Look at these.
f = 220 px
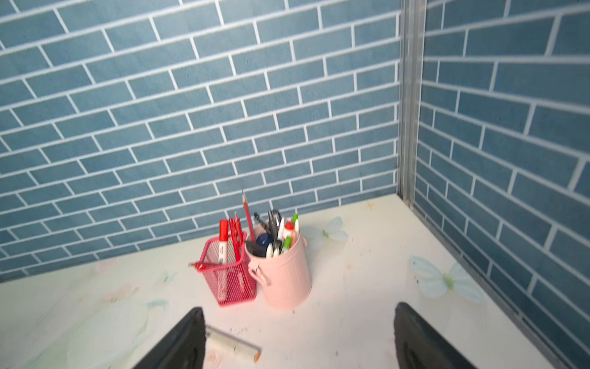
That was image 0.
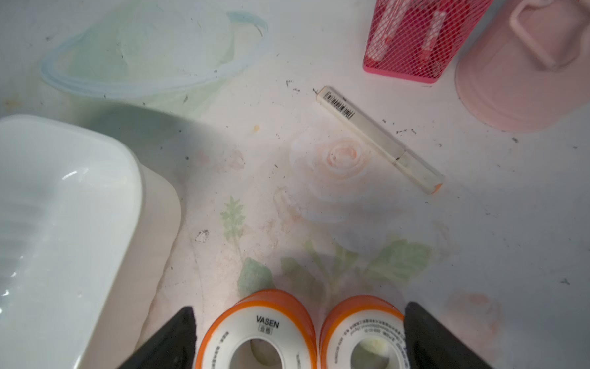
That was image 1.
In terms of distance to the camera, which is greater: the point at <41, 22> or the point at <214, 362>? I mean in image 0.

The point at <41, 22>, it's more distant.

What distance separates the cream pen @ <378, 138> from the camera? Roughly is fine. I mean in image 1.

The cream pen @ <378, 138> sits about 198 mm away.

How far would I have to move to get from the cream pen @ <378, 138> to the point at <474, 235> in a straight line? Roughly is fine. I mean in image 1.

The distance is about 104 mm.

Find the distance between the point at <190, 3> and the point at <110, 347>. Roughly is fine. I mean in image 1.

333 mm or so.

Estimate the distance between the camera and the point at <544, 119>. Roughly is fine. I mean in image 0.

I'd say 263 mm.

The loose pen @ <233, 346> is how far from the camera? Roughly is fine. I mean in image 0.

It's 350 mm away.

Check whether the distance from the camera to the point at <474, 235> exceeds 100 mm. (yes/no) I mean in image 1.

yes

